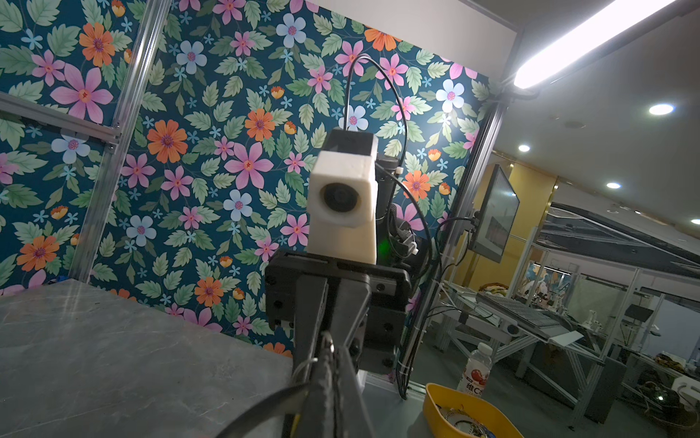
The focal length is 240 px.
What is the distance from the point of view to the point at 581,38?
18.36 inches

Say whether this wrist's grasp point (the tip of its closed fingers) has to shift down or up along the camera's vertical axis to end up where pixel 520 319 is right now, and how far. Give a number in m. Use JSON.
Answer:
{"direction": "down", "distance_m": 0.143}

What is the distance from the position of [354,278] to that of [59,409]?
0.55m

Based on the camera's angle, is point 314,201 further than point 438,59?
No

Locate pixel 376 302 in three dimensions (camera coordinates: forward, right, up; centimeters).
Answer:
(17.3, 2.9, -5.4)

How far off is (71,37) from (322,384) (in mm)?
842

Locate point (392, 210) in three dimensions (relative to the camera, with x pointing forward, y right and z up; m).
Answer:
(0.271, 0.062, 0.011)

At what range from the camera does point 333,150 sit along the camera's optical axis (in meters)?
0.13

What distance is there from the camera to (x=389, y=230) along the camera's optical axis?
27.4 cm

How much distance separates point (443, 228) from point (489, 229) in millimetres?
124

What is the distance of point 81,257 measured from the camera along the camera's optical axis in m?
0.71

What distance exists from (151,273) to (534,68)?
1.14 m

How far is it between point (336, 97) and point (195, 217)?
0.53m

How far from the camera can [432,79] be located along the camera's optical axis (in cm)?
71.7

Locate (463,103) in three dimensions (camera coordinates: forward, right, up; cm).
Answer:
(72.3, 37.7, 32.6)

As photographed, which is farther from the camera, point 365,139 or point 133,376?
point 133,376

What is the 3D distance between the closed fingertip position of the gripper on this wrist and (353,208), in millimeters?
69

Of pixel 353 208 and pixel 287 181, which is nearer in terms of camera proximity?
pixel 353 208

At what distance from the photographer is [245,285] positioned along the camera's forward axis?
29.74 inches

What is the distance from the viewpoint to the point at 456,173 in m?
0.74

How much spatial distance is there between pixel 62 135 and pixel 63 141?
14 millimetres

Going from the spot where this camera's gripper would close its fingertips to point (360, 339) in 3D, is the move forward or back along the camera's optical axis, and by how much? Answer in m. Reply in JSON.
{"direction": "forward", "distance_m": 0.064}

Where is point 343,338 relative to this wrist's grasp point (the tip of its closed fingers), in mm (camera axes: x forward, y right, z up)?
(34, 5, -7)

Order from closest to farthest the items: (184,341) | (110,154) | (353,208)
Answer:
(353,208), (184,341), (110,154)

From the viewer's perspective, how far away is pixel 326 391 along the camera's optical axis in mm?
71

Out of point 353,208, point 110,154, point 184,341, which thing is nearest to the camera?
point 353,208

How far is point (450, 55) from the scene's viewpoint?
79.9 cm
